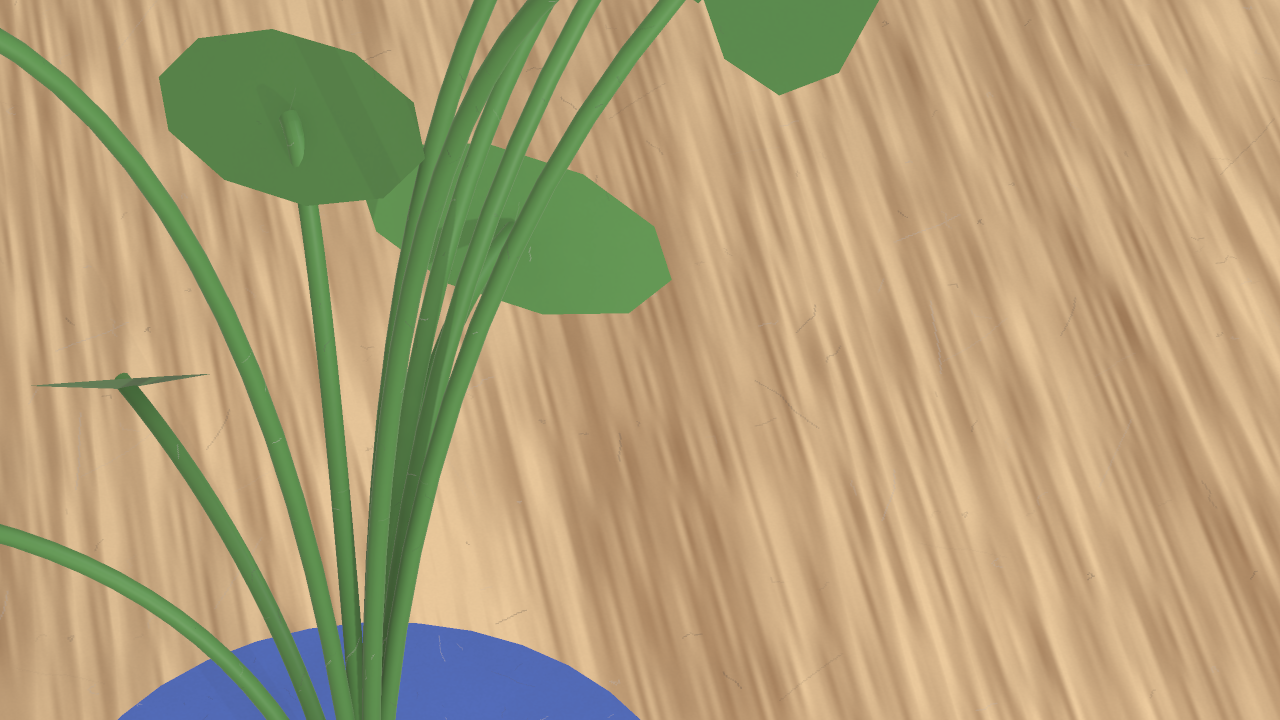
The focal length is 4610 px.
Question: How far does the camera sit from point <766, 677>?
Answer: The estimated depth of point <766, 677> from the camera is 47.4 inches.

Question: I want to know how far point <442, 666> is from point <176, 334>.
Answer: Between point <442, 666> and point <176, 334>, the distance is 11.7 inches.

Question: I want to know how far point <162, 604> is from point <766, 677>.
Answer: The Euclidean distance from point <162, 604> to point <766, 677> measures 11.5 inches.

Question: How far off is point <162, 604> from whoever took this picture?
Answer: From the lens, point <162, 604> is about 37.2 inches away.

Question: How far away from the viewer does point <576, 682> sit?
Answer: The camera's distance to point <576, 682> comes out to 40.5 inches.

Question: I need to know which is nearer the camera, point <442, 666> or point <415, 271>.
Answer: Of point <442, 666> and point <415, 271>, the lower depth value goes to point <415, 271>.

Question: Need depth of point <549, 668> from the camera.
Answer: In camera coordinates, point <549, 668> has a depth of 40.6 inches.

